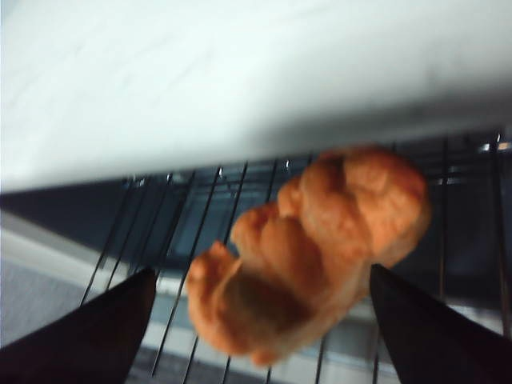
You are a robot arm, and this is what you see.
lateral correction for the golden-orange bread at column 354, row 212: right
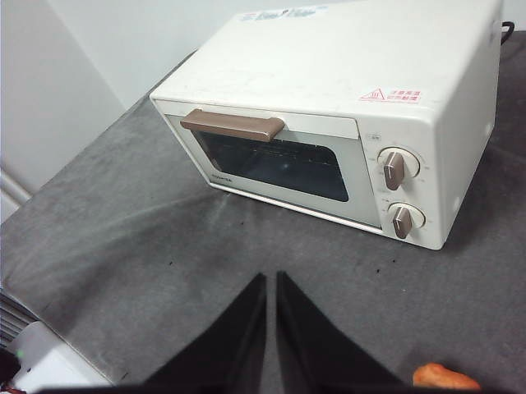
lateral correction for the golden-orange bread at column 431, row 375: right
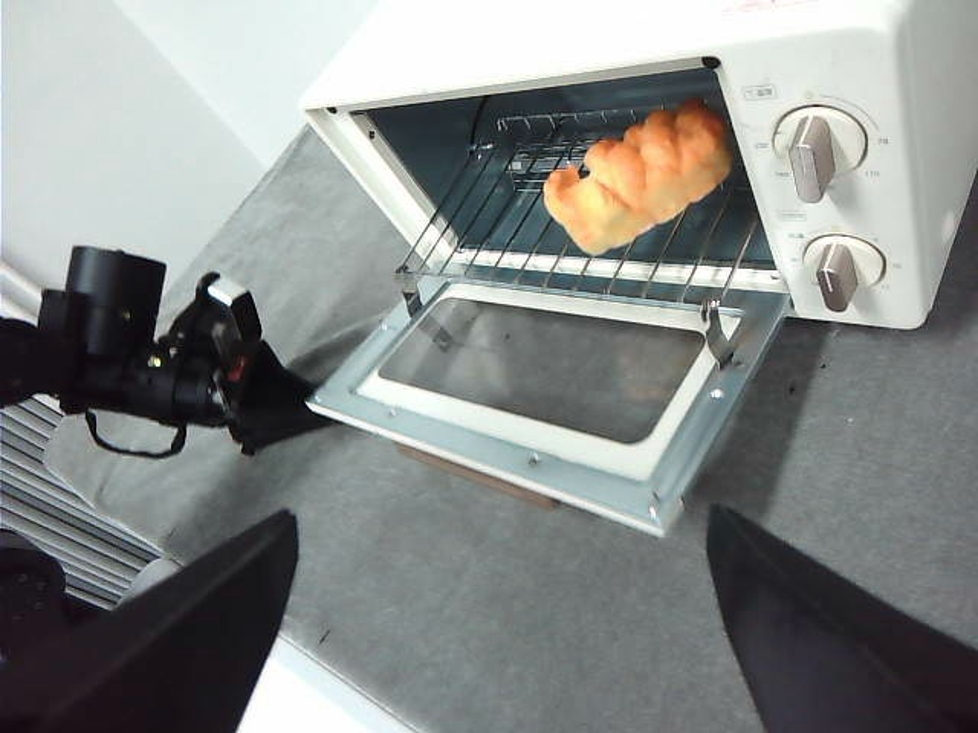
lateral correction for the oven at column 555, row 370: right
